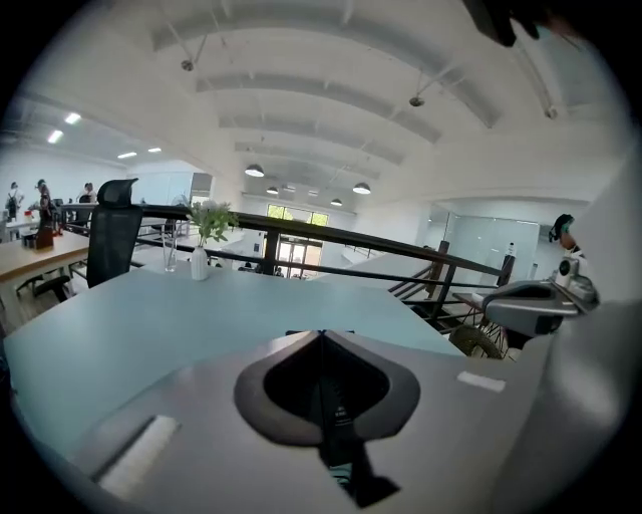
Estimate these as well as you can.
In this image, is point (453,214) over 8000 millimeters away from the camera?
no
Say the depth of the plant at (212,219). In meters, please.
0.469 meters from the camera.
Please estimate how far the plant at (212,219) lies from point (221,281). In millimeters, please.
About 236 millimeters.
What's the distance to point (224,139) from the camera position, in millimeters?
Around 3515 millimeters.
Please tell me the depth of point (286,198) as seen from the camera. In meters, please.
Around 6.190 meters.
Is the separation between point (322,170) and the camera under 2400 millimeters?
no
